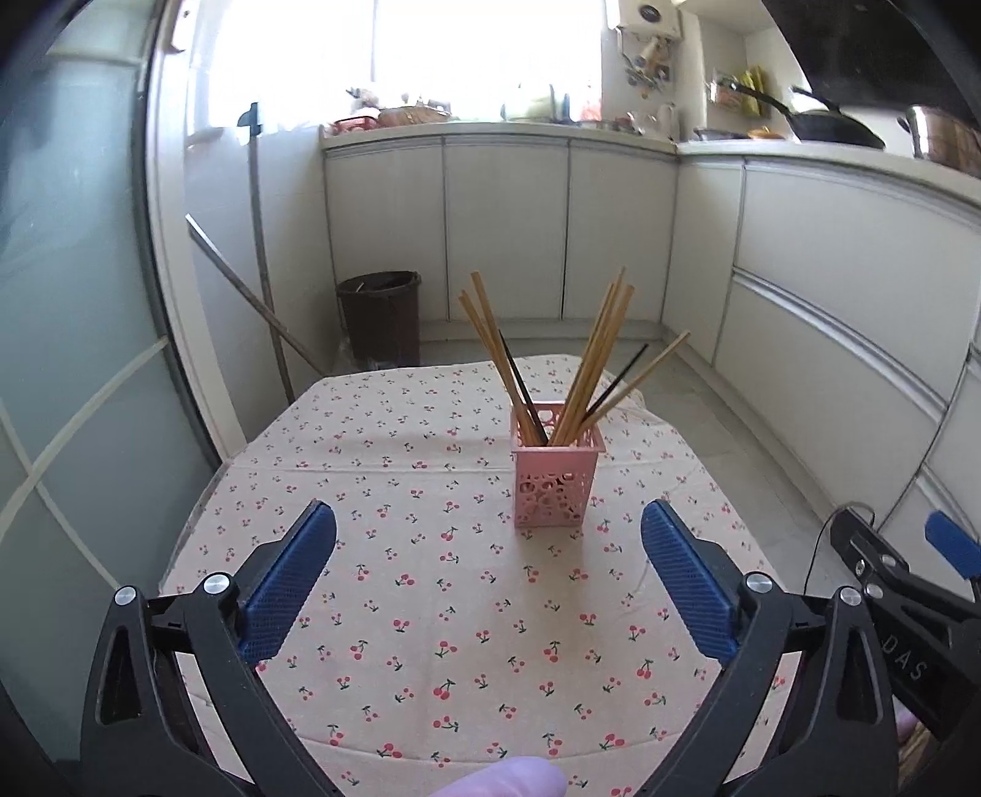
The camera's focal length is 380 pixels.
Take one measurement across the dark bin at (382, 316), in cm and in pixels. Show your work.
True span ≈ 22.2 cm
Opposite edges: (344, 323), (419, 317)
Apparent span = √((419 − 344)² + (323 − 317)²) = 75 px
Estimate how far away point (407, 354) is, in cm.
111.3
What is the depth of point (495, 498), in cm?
39.0
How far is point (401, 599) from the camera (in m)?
0.28
